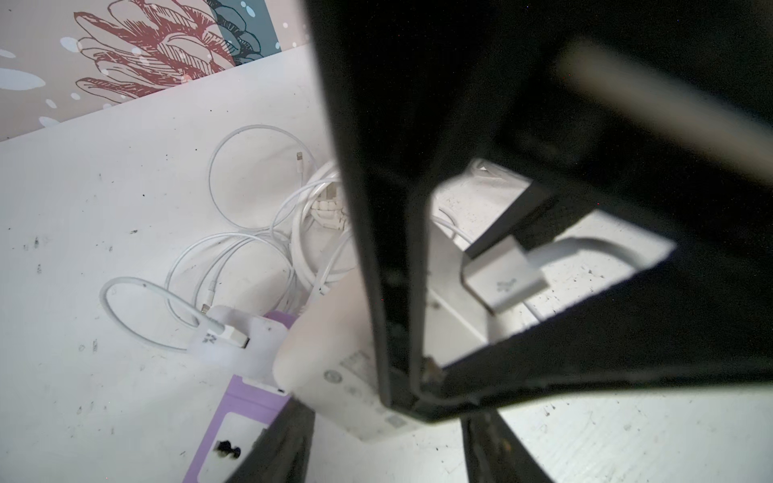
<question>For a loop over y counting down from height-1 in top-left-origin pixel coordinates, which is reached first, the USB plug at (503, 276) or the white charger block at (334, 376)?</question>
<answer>The white charger block</answer>
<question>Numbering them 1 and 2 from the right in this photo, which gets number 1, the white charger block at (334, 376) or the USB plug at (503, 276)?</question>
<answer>The USB plug</answer>
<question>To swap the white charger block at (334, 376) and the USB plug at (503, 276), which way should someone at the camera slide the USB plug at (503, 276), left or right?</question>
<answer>Left</answer>
